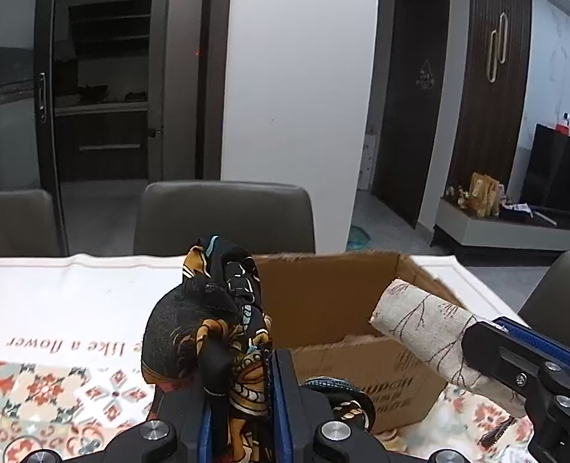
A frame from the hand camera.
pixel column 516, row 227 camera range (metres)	2.41
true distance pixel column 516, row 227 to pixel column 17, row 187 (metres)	3.13
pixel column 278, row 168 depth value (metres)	1.52
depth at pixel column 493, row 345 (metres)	0.13
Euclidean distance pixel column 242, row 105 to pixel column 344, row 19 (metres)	0.55
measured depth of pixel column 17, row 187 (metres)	1.40
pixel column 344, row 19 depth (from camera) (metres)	1.32
